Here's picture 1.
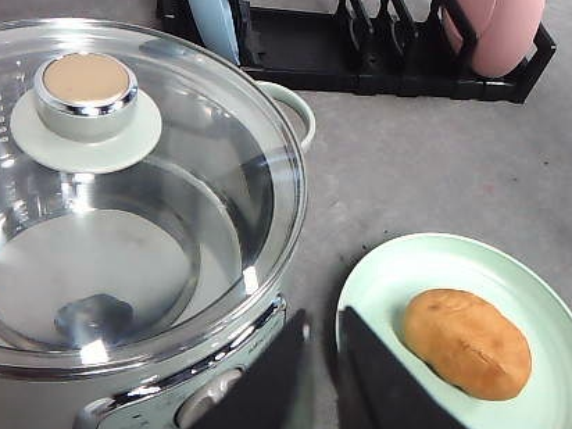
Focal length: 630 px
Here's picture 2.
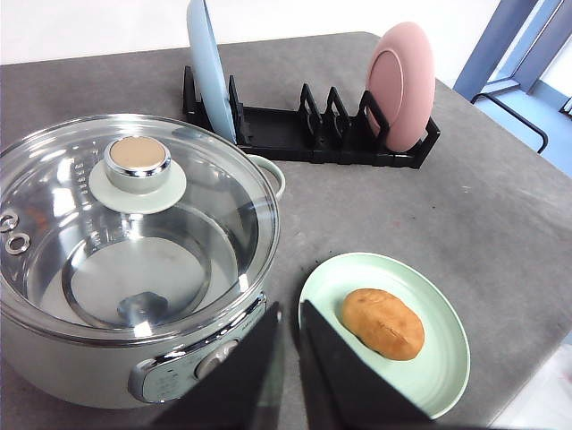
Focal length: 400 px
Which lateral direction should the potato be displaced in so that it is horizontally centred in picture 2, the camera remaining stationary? left
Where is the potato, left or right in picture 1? right
